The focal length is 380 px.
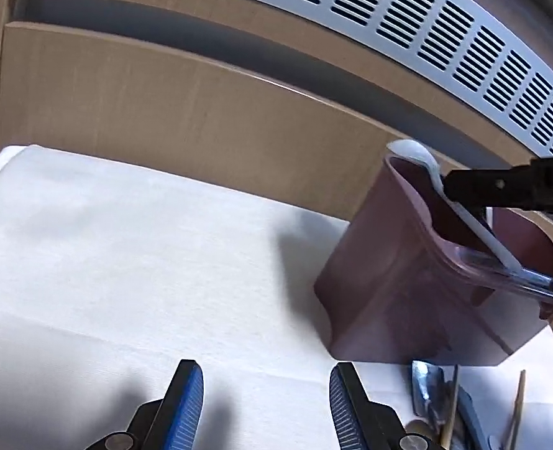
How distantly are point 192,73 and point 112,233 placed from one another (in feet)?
0.429

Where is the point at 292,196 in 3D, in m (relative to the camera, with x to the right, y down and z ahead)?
(0.015, -0.025, 0.340)

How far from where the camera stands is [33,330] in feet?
0.502

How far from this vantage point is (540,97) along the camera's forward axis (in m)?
0.281

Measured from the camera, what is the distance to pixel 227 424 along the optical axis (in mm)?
162

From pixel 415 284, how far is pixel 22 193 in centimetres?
24.1

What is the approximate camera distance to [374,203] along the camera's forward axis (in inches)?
8.41

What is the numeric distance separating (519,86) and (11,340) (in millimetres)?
407

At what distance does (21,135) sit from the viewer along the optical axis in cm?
27.1

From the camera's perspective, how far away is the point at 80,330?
16.6cm

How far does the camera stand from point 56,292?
17.5 cm

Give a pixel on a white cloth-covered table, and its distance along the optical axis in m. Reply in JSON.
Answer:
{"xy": [114, 271], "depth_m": 0.203}

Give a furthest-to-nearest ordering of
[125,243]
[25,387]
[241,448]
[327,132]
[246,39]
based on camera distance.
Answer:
[327,132]
[246,39]
[125,243]
[241,448]
[25,387]

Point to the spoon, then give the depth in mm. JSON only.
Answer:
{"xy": [434, 177], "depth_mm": 214}

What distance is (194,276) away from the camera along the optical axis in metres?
0.225

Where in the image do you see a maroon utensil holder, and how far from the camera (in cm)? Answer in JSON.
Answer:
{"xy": [393, 295], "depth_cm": 18.4}

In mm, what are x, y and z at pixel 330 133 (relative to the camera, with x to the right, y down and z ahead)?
(44, -75, 305)

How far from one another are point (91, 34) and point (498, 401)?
1.388 feet

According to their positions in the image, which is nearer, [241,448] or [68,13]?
[241,448]

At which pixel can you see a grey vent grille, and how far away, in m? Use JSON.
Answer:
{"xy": [387, 3], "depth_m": 0.236}

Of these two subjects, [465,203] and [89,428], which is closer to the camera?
[89,428]
